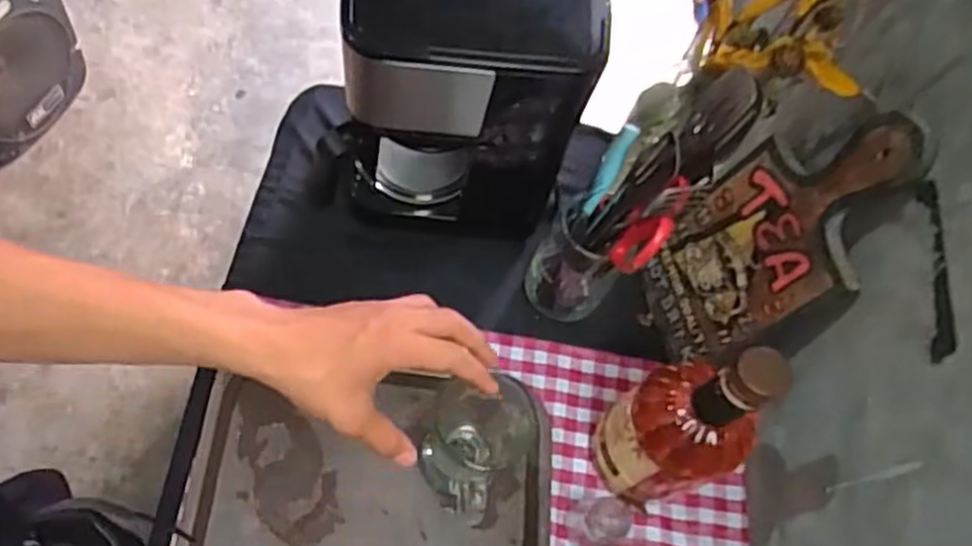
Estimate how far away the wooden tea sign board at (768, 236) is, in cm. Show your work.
Edges: (873, 113), (710, 362)
True span ≈ 24.2 cm
Span in pixels = √((873 - 710)² + (362 - 113)²) = 298 px
Focal length ≈ 750 px
Depth = focal length × true span / span in pixels = 750 × 24.2 / 298 = 60.9 cm
